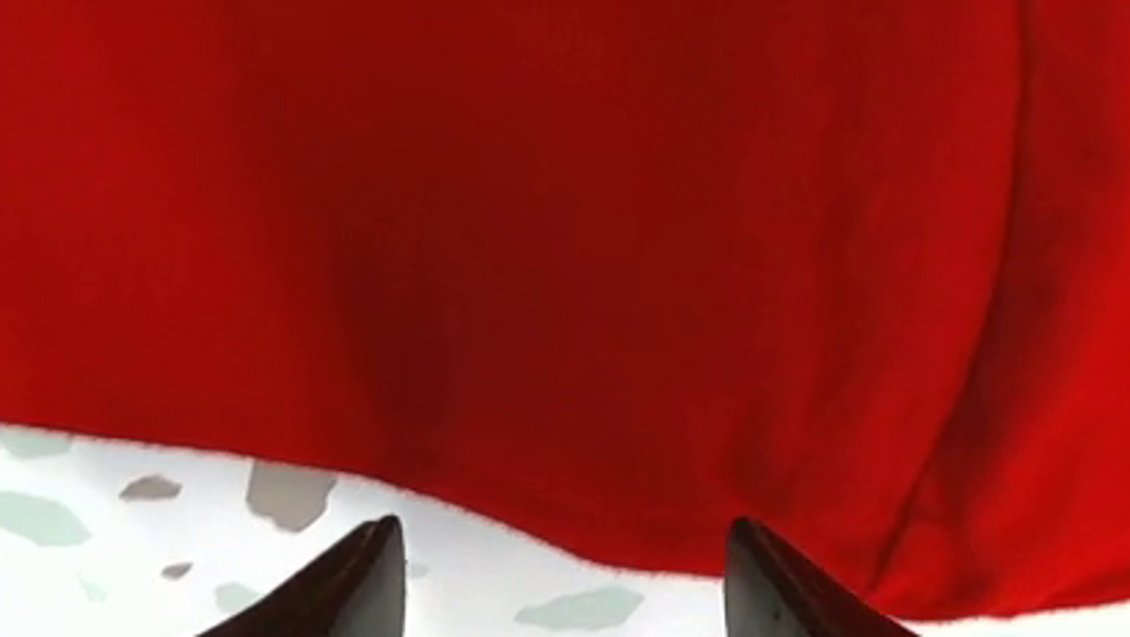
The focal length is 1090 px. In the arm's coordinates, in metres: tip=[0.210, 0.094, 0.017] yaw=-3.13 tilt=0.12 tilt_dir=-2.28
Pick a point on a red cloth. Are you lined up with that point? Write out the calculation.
Red cloth: at (883, 144)
Where the gripper would land: (555, 489)
Error right in the picture ≈ 0.039 m
Error up in the picture ≈ 0.054 m
Picture right, in the arm's axes = (cos(yaw), sin(yaw)) = (cos(-3.13), sin(-3.13)) = (-1.000, -0.012)
Picture up, in the arm's axes = (-sin(yaw), cos(yaw)) = (0.012, -1.000)
Move = error right × picture right + error up × picture up = 0.039 × (-1.000, -0.012) + 0.054 × (0.012, -1.000) = (-0.038, -0.054) m
New position = tip + move = (0.210, 0.094) + (-0.038, -0.054) = (0.172, 0.040) m
Length of the move = √((-0.038)² + (-0.054)²) = 0.066 m
Lined up (within 0.02 m)? 0.066 ≥ 0.02, so no
